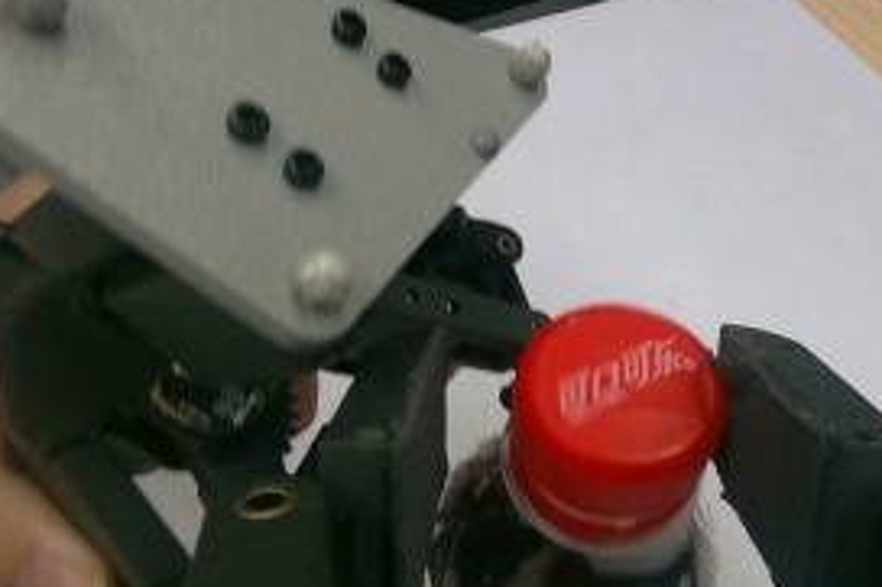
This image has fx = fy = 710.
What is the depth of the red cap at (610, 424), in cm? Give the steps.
Actual size ≈ 2.4 cm
Edges: (517, 383), (701, 464)
Apparent size = sqrt((701 - 517)^2 + (464 - 383)^2) = 201 px
Depth = focal length * actual size / apparent size = 710 * 2.4 / 201 = 8.5 cm
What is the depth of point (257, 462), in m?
0.100
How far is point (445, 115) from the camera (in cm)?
7.6
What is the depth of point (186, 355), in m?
0.083
